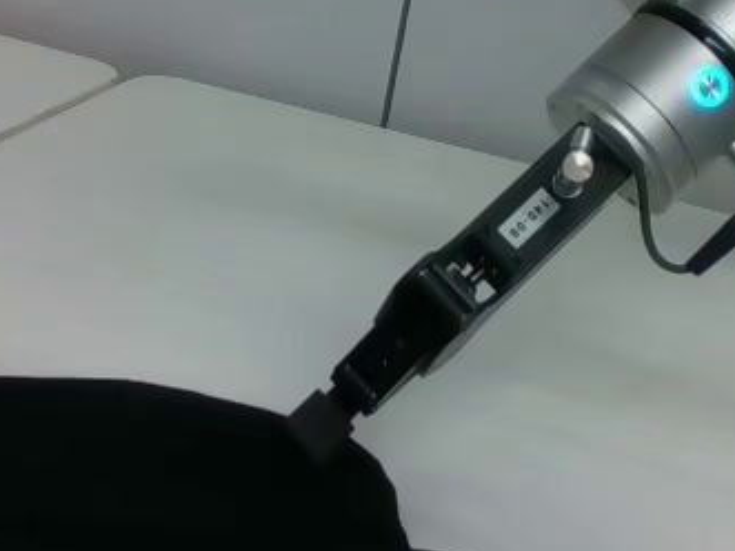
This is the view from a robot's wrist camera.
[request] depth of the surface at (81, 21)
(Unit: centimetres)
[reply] Around 88.8 centimetres.
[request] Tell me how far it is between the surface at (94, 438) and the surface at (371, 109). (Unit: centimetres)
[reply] Approximately 46.8 centimetres.
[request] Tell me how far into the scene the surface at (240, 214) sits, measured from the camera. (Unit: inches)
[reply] It's about 26.6 inches away.
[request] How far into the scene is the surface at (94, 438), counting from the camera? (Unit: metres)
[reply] Maybe 0.443 metres.
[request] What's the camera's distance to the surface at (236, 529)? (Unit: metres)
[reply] Roughly 0.409 metres from the viewpoint.
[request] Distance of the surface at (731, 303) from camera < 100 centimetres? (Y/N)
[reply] Y
